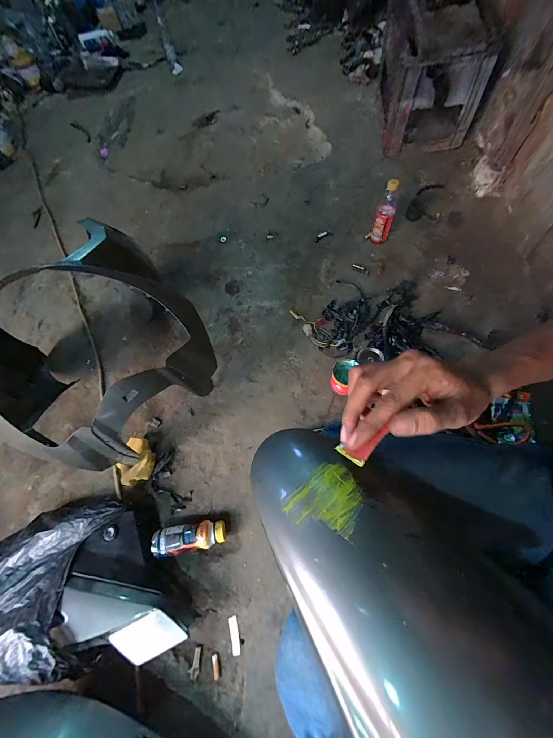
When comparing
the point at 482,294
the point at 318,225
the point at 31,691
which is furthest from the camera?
the point at 318,225

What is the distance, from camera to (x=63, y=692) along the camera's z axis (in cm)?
48.0

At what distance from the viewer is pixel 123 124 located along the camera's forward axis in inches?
53.54

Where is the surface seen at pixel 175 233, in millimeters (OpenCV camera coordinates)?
(-363, -484, 1013)

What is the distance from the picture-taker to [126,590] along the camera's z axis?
1.736ft

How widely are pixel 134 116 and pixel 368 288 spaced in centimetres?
146.7

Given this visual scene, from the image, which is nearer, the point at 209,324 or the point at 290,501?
the point at 290,501

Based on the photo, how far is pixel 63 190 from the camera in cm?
116.9

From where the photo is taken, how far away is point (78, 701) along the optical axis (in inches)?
18.61

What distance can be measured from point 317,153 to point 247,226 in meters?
0.443

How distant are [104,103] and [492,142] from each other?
5.813 feet

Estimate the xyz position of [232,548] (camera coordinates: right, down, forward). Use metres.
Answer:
(-0.093, 0.377, 0.595)

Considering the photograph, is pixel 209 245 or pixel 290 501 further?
pixel 209 245

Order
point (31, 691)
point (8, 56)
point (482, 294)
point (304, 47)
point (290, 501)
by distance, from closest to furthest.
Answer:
point (290, 501) → point (31, 691) → point (482, 294) → point (304, 47) → point (8, 56)

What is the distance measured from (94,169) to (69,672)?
1591 mm

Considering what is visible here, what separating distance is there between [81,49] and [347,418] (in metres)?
2.836

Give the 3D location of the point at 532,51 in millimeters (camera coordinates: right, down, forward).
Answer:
(713, -883, 789)

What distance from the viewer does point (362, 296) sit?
852mm

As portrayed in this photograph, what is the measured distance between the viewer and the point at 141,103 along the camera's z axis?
1.452 m

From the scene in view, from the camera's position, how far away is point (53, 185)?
1179mm

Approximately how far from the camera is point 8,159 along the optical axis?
1.274 metres

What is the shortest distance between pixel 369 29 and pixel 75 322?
167.8cm
